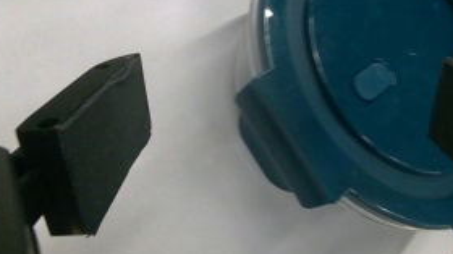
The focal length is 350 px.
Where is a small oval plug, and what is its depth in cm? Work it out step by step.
Position in the image: (374, 83)
Endpoints: (366, 69), (381, 91)
Size in the image = √((381 − 366)² + (91 − 69)²) = 27 px
True size ≈ 1.1 cm
Depth = focal length × true size ÷ size in the image = 350 × 1.1 ÷ 27 = 14.3 cm
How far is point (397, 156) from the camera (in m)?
0.132
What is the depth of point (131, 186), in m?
0.151
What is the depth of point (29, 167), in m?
0.066
